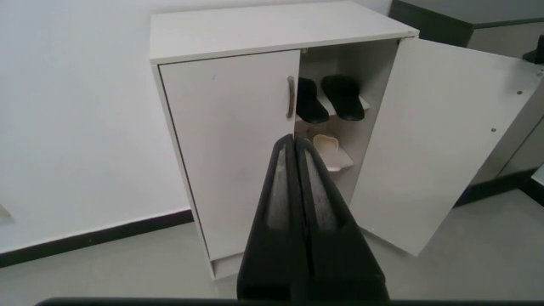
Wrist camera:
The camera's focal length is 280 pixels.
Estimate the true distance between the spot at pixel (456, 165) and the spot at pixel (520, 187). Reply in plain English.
I'd say 107.8 cm.
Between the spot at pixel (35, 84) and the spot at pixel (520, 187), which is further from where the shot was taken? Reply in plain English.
That would be the spot at pixel (520, 187).
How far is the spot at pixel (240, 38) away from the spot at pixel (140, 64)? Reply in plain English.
It comes to 34.0 cm.
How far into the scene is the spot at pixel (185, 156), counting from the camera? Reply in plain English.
55.2 cm from the camera.
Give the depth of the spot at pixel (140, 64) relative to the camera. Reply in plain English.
It's 69.3 cm away.
